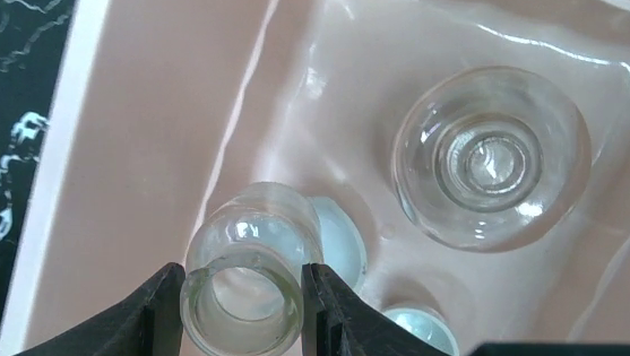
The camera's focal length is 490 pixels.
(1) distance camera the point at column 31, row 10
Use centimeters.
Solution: 31.4
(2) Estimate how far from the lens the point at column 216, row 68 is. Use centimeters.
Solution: 20.7
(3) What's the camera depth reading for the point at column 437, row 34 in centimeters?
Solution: 25.4
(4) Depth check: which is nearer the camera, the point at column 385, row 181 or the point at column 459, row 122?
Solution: point at column 459, row 122
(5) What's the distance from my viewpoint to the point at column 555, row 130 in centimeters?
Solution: 19.8
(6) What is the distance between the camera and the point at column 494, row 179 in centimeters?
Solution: 18.9
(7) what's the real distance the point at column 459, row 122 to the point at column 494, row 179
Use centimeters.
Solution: 2.7
